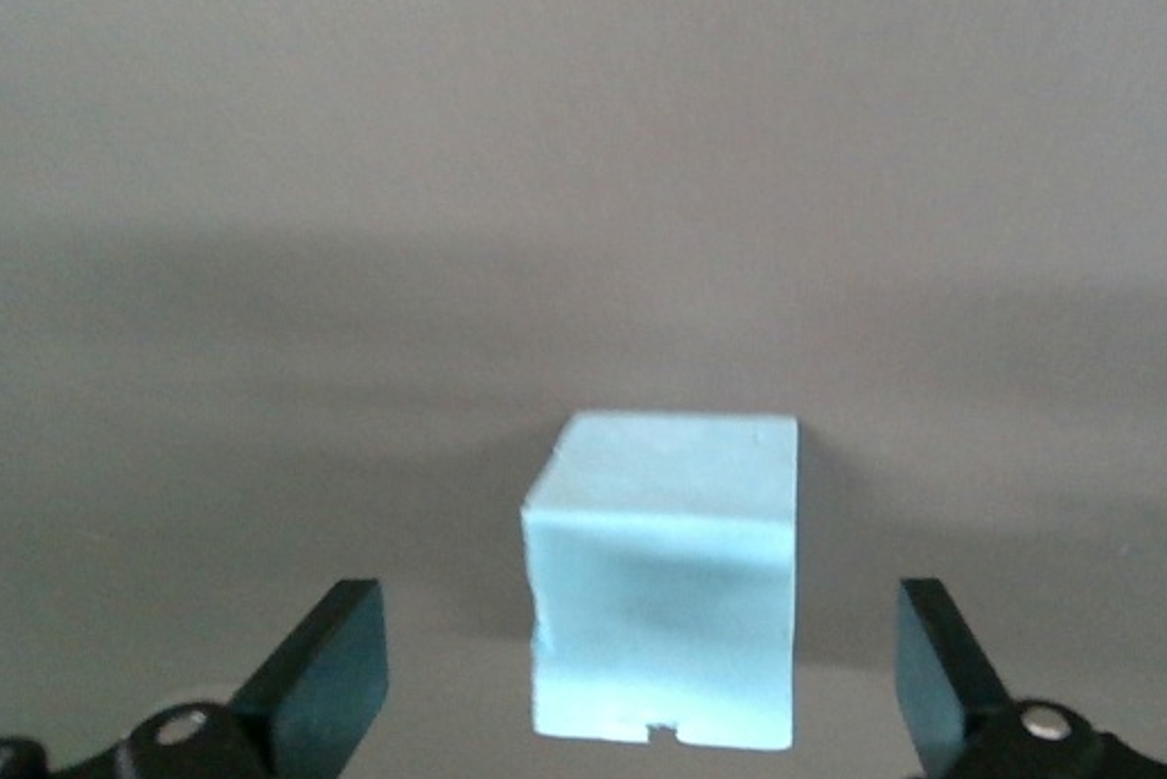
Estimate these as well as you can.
Input: Judging by the image, how wide do you think the blue block is?
Options: 0.102 metres | 0.193 metres | 0.054 metres | 0.365 metres
Output: 0.054 metres
